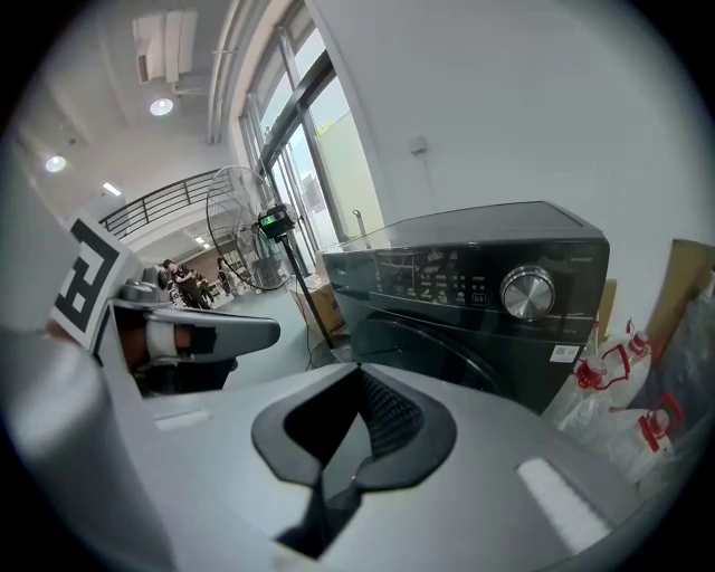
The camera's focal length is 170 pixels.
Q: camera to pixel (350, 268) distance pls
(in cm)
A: 38.7 centimetres
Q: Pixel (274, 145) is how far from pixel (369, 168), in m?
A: 2.249 metres
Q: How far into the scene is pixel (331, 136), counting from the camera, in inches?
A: 54.5 inches
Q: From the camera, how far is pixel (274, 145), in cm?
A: 205.4 centimetres
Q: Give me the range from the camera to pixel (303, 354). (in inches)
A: 51.5 inches
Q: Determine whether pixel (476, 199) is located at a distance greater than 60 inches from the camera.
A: No
